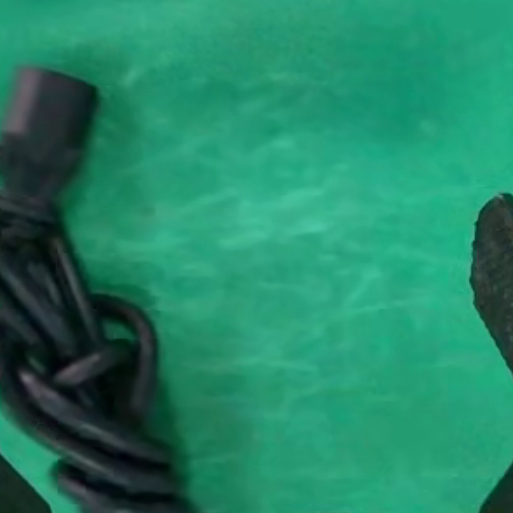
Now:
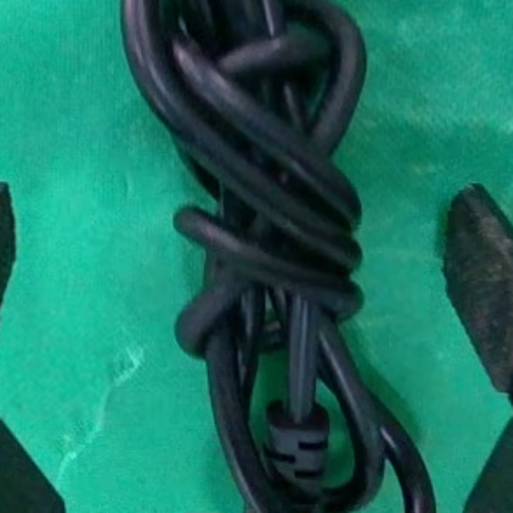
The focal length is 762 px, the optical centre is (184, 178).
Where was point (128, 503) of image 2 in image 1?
out of view
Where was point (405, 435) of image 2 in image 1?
out of view
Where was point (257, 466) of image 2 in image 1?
out of view
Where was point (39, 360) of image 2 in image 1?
out of view
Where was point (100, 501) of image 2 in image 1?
out of view
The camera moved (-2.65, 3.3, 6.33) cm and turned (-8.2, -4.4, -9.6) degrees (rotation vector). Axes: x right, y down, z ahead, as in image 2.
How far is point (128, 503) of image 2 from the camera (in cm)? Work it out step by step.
Same point in image 1: out of view, so can't triangulate
Depth by eye ≈ 17.4 cm
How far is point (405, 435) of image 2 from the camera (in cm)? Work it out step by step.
Same point in image 1: out of view, so can't triangulate
Depth by eye ≈ 15.0 cm
